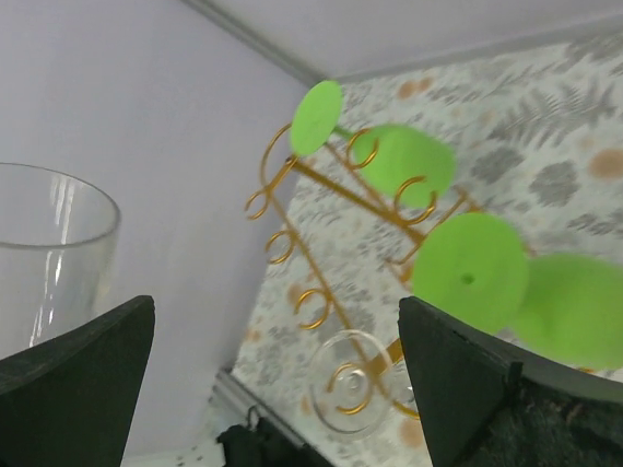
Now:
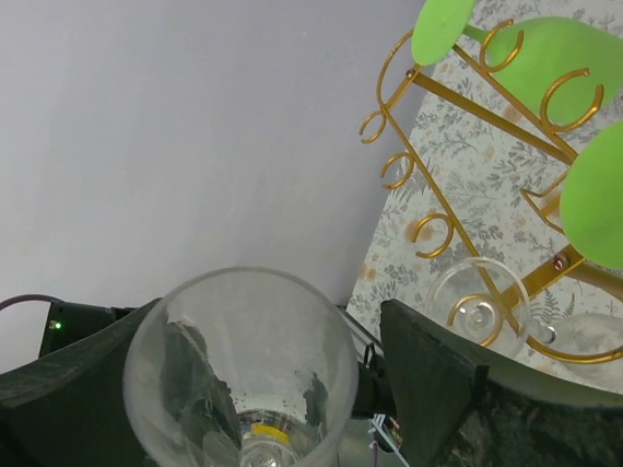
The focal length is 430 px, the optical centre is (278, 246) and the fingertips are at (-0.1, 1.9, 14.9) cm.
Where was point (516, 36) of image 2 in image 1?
[373, 142]
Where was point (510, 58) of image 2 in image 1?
[370, 159]
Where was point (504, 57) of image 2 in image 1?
[365, 157]
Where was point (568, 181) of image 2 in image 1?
[419, 256]
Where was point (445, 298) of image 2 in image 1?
[326, 363]
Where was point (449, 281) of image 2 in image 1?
[328, 350]
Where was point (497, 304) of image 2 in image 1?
[368, 371]
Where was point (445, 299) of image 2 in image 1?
[326, 364]
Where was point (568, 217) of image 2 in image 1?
[421, 286]
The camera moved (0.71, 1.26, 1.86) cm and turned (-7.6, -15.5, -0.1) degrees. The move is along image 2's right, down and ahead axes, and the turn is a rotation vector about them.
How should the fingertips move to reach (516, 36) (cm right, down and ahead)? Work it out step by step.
Match in image 1: (373, 142)
Lens distortion: small, but the parallax is too slight for a reliable depth
Estimated depth: about 28.6 cm
Right of the camera: about 16.1 cm
Down from the camera: about -14.2 cm
Offset = (right, down, depth) - fingertips = (16.1, -14.2, 28.6) - (-0.1, 1.9, 14.9) = (16.2, -16.1, 13.7) cm
If I closed now, would that point be between the fingertips? no
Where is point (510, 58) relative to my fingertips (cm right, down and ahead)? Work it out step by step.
Match in image 1: (370, 159)
Lens distortion: small, but the parallax is too slight for a reliable depth
Estimated depth: about 28.3 cm
Right of the camera: about 15.6 cm
Down from the camera: about -12.6 cm
Offset = (right, down, depth) - fingertips = (15.6, -12.6, 28.3) - (-0.1, 1.9, 14.9) = (15.7, -14.5, 13.4) cm
If I closed now, would that point be between the fingertips? no
